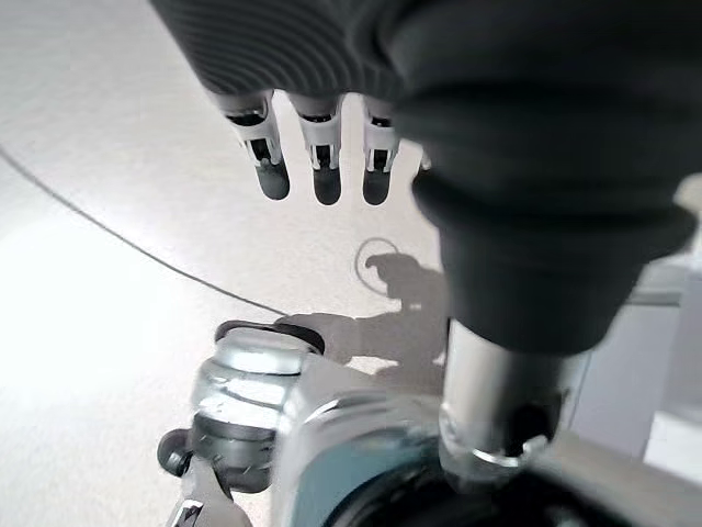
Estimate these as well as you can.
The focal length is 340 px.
Pixel (177, 176) to the pale floor at (98, 251), how far?
Close to 6.9 inches.
From the camera's point of view, which is nearer: pixel (423, 306) or pixel (38, 270)?
Pixel (38, 270), by the look of it.
Tell me how far into the scene the pale floor at (98, 251) sits, measured from the camera.
Approximately 21.2 inches.
